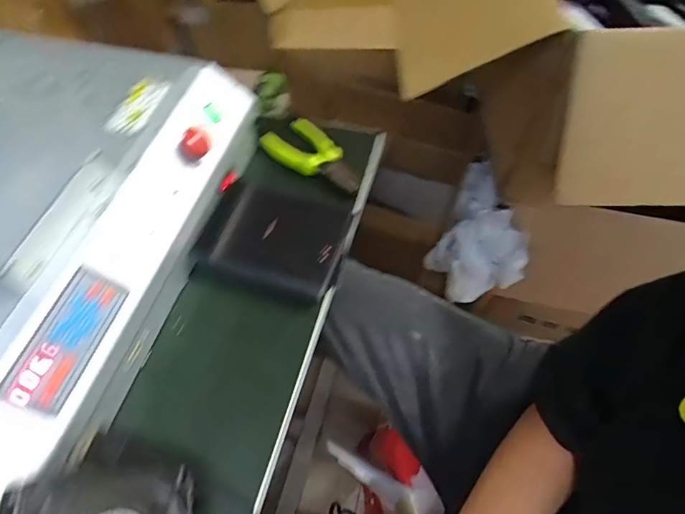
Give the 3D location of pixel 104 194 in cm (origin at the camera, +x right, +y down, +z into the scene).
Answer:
(-20.9, -5.5, 38.2)

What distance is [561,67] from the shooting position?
20.62 inches

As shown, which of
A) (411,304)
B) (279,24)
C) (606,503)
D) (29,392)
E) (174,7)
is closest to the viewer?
(29,392)

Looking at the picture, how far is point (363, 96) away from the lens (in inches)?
37.12

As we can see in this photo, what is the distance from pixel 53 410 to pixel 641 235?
805 mm

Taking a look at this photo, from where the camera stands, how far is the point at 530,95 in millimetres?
615

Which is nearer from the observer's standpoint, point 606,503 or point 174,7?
point 606,503

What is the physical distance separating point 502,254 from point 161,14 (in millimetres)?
1656

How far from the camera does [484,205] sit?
29.30 inches

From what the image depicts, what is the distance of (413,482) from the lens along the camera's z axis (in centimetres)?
56.8

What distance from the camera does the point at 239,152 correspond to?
505 millimetres

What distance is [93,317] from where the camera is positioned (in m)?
0.349

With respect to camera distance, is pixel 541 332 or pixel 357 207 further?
pixel 541 332

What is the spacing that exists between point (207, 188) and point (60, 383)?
22.5cm

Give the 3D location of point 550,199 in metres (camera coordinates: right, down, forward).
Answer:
(0.324, -0.089, 0.678)

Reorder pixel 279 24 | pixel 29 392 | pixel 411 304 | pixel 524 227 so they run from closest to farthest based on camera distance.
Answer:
pixel 29 392, pixel 411 304, pixel 524 227, pixel 279 24

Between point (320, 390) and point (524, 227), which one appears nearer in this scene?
point (524, 227)

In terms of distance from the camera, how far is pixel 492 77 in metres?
0.597

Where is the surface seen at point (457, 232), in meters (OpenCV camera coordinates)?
(0.182, -0.038, 0.690)

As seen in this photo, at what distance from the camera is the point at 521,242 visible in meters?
0.677

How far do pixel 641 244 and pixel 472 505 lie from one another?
574 millimetres

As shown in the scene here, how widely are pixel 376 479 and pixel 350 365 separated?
0.162 meters

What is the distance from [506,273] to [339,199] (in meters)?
0.342
